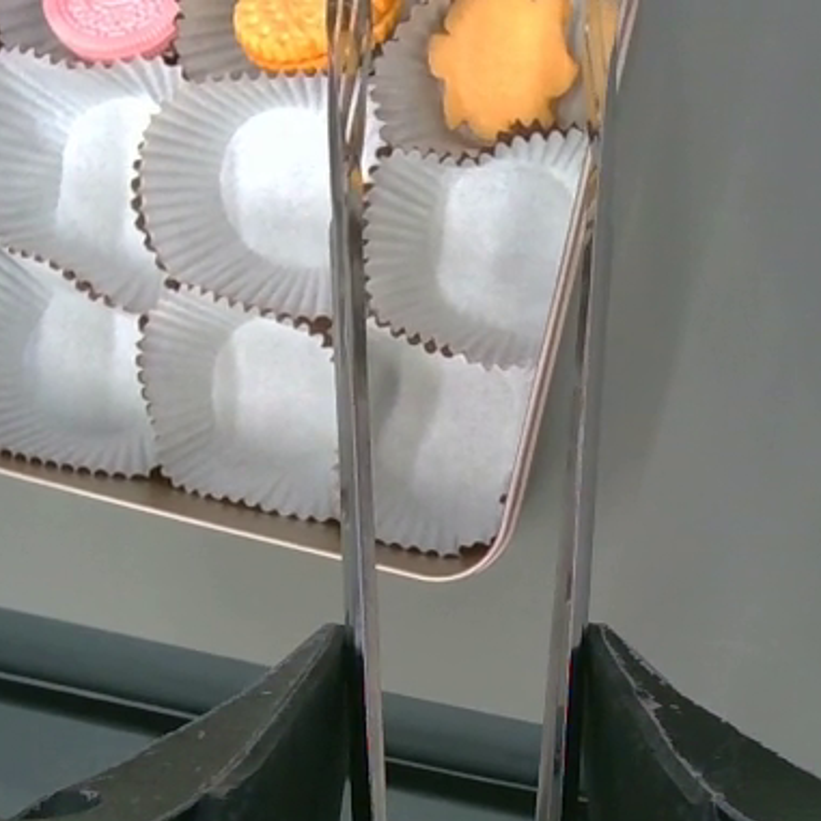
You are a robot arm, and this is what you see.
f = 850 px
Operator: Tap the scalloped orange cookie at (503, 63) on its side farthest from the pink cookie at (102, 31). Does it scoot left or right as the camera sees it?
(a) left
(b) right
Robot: (a)
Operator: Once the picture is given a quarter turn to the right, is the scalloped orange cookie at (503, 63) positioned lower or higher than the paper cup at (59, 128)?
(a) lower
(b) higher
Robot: (a)
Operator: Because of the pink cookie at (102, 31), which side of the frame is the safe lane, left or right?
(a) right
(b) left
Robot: (a)
